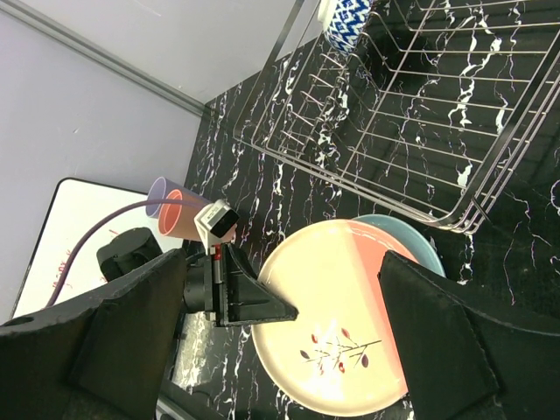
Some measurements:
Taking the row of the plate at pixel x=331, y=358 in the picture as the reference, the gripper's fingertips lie above it.
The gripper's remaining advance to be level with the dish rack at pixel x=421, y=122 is 28.9cm.
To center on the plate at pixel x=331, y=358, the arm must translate right.
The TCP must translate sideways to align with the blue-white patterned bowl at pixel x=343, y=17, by 8.5cm right.
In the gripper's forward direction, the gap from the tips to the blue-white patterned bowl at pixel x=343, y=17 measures 42.0cm.
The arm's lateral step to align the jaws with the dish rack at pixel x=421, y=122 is 18.0cm right.
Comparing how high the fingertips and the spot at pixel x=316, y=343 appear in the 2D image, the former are higher.
